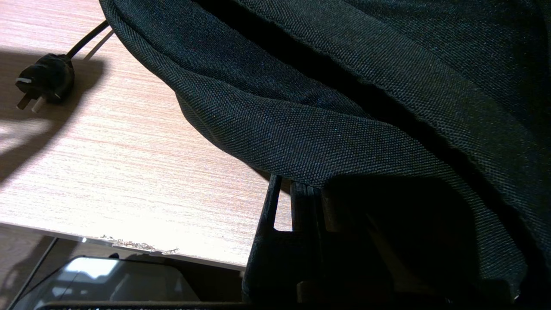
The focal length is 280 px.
Operator: In the actual world, pixel x=158, y=206 is how far from pixel x=76, y=110?
A. 23 cm
B. 11 cm
C. 2 cm
D. 5 cm
Robot: B. 11 cm
Operator: In the actual world, pixel x=229, y=218 is how far from pixel x=147, y=158?
A. 4 cm
B. 8 cm
Robot: B. 8 cm
Operator: In the actual world, pixel x=219, y=243 is how far from pixel x=120, y=140?
A. 34 cm
B. 19 cm
C. 11 cm
Robot: C. 11 cm
Operator: distance camera pixel x=104, y=228
A. 4 cm
B. 9 cm
C. 19 cm
Robot: C. 19 cm
